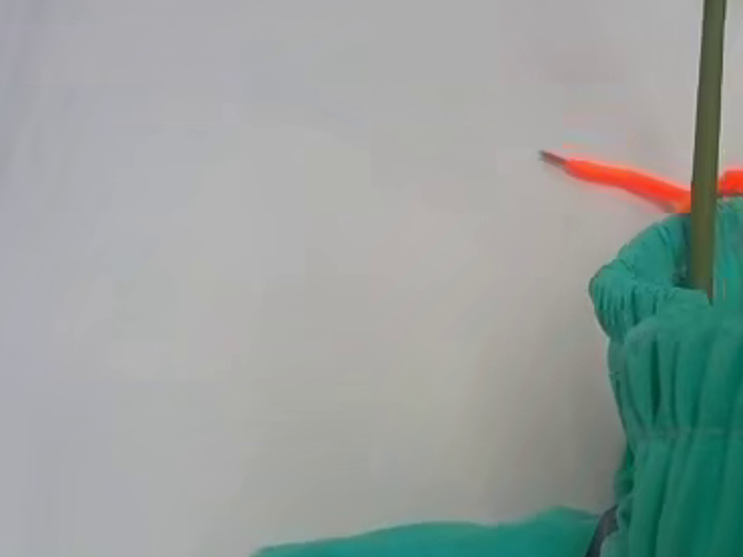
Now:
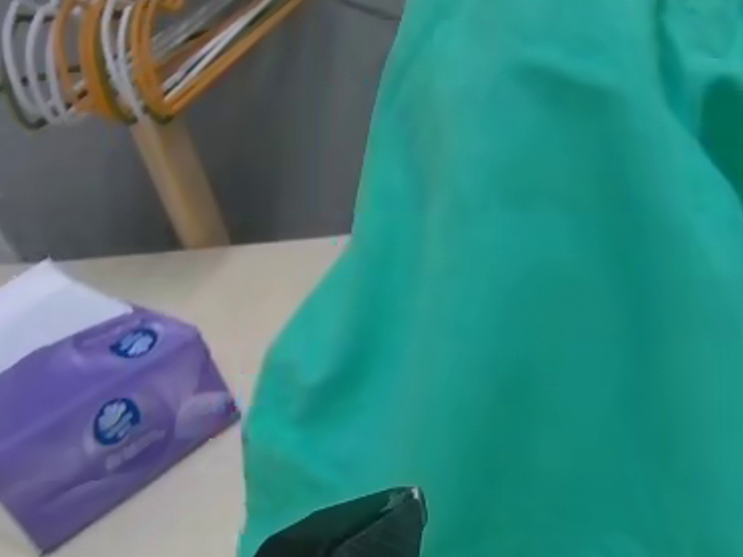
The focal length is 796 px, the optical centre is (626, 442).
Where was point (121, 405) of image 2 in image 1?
out of view
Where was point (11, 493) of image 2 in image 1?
out of view
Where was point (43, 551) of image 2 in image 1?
out of view
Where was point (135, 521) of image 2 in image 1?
out of view
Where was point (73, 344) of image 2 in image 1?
out of view
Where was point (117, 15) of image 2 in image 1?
out of view
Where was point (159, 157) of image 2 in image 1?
out of view
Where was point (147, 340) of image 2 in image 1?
out of view
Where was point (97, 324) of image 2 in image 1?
out of view
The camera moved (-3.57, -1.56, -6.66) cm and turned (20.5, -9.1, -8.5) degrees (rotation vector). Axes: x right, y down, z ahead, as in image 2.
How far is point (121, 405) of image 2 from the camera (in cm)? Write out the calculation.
Same point in image 1: out of view, so can't triangulate
Depth by eye ≈ 39.1 cm
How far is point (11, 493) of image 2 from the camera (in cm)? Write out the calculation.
Same point in image 1: out of view, so can't triangulate
Depth by eye ≈ 35.2 cm
